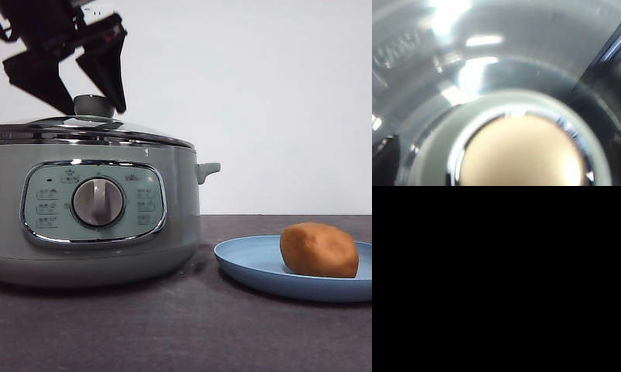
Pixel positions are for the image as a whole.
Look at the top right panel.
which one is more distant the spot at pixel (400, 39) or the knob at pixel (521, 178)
The spot at pixel (400, 39).
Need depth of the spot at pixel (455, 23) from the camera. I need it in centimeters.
20.9cm.
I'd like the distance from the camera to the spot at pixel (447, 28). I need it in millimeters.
210mm.
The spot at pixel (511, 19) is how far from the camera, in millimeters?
212mm.
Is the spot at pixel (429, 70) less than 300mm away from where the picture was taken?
Yes.
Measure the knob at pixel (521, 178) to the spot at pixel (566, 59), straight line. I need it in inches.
4.9in.
